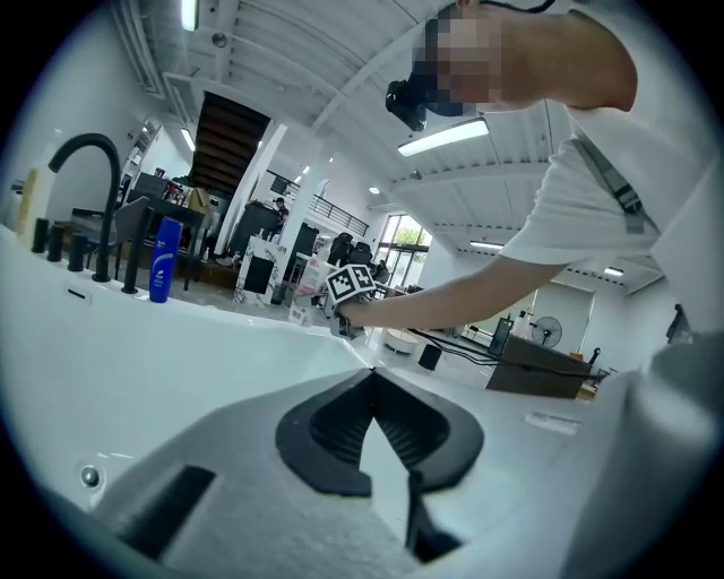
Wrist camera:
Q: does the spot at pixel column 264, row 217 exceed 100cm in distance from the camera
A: yes
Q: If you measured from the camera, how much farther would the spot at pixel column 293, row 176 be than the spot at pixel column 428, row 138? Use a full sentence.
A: Taking the spot at pixel column 428, row 138 as the reference, the spot at pixel column 293, row 176 is farther away by 521cm.
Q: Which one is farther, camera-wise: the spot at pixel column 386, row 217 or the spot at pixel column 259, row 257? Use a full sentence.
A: Comparing how far the spot at pixel column 386, row 217 and the spot at pixel column 259, row 257 are from the camera, the farther is the spot at pixel column 386, row 217.
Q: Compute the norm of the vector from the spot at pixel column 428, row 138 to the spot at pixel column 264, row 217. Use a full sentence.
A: The spot at pixel column 264, row 217 lies at a distance from the spot at pixel column 428, row 138 of about 248cm.
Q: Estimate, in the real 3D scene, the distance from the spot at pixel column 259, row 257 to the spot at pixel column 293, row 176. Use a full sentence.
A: The distance separating the spot at pixel column 259, row 257 and the spot at pixel column 293, row 176 is roughly 715cm.
